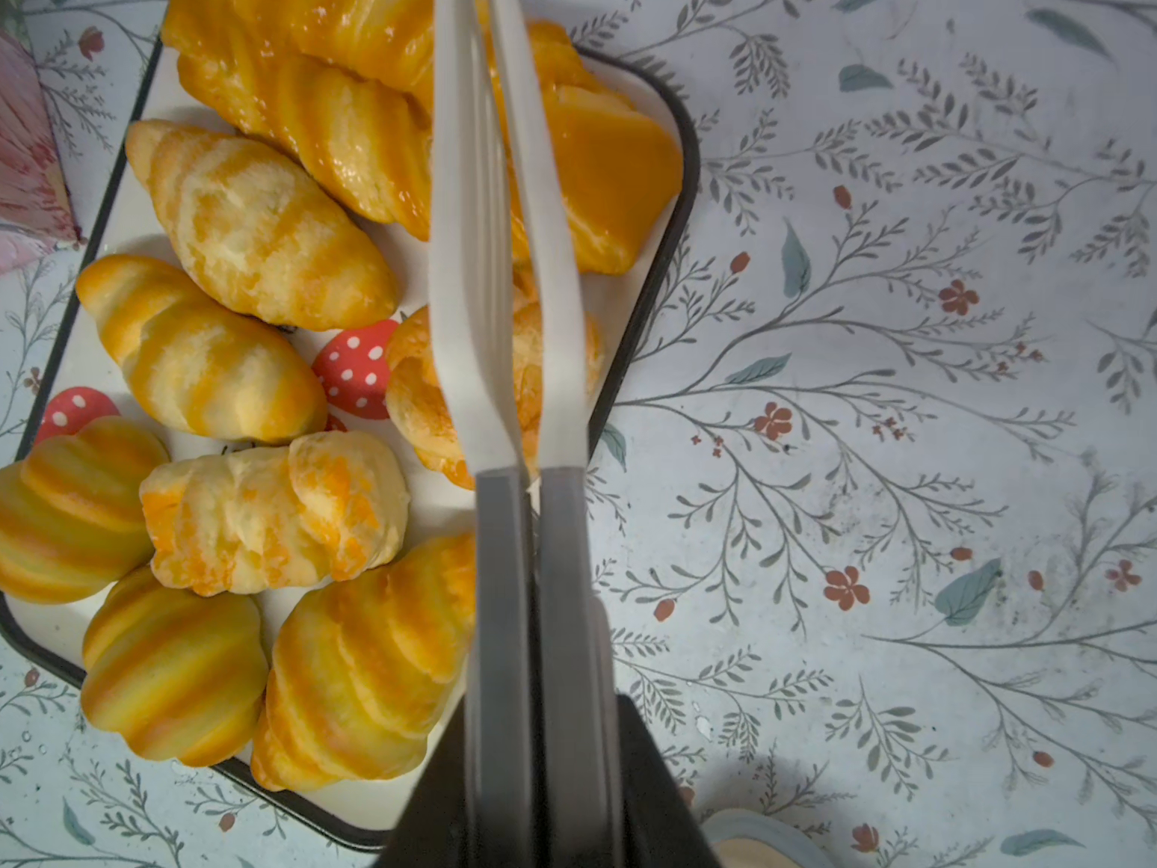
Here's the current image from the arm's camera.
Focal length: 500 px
Input: If one arm comes in from the left edge of the photo and another from the right, which arm is nearer to the croissant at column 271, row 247, left or right?
Output: Left.
Input: If this photo were printed mirror-reversed across a two-page spread, which page would the croissant be on, left or right?
Output: Right.
Input: Which way should the tray at column 351, row 811 slide to reach the farther side edge of the photo, left or right?
Output: Right.
